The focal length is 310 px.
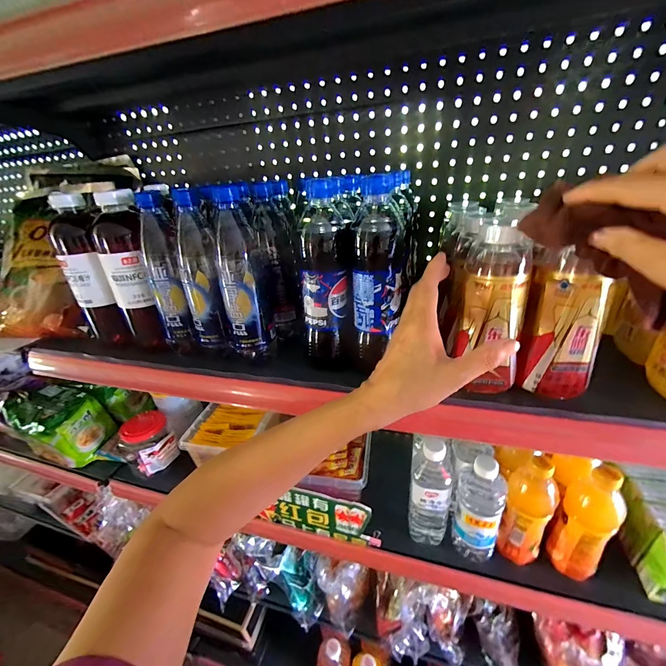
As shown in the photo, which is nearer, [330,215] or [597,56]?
[330,215]

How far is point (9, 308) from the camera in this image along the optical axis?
620 millimetres

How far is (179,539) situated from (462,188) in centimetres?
58.4

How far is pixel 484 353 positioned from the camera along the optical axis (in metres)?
0.253

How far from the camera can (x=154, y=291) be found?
1.481 ft

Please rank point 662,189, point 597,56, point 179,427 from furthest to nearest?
point 179,427
point 597,56
point 662,189

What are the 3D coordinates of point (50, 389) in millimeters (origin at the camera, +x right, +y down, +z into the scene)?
(-746, 150, 816)

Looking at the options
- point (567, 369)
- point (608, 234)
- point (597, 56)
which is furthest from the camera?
point (597, 56)

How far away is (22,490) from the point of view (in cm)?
116.6

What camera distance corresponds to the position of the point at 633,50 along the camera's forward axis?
380mm

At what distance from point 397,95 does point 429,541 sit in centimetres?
73.1

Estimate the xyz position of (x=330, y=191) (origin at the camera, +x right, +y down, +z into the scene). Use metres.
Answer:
(-0.002, -0.157, 0.343)

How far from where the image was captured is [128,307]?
473 millimetres

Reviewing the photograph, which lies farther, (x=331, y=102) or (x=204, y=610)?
(x=204, y=610)

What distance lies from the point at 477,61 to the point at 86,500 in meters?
1.583

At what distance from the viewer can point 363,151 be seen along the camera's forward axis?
0.515m

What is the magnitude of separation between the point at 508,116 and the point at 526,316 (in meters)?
0.316

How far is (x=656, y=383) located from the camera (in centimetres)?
33.3

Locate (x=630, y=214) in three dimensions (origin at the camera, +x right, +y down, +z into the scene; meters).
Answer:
(0.213, -0.085, 0.221)

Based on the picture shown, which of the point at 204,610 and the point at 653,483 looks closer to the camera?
the point at 653,483

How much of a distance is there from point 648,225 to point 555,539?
500 mm

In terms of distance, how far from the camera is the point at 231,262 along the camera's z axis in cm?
39.8

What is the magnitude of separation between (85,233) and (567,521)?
2.782 feet
